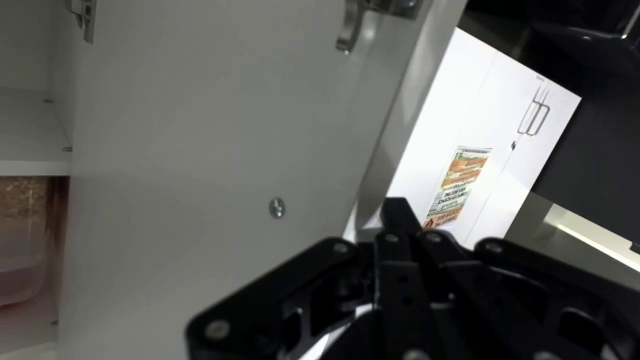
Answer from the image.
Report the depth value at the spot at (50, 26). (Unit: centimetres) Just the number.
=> 56.2
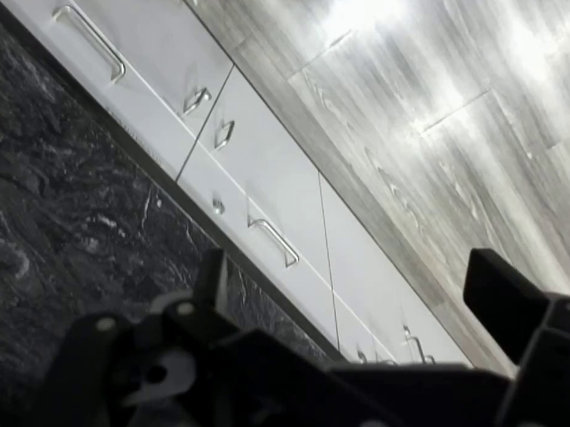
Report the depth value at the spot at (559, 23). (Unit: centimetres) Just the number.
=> 110.5
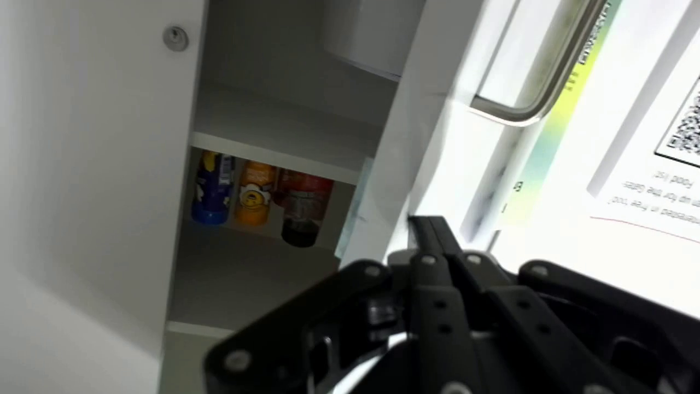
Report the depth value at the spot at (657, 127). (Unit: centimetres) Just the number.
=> 48.6
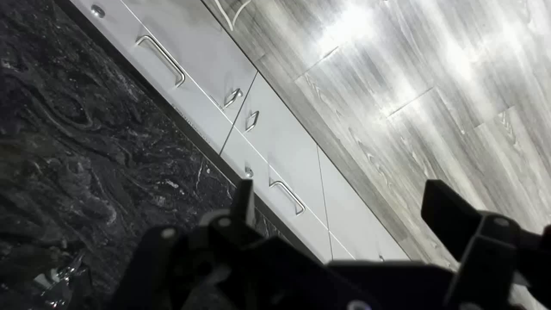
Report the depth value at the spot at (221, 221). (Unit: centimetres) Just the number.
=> 11.4
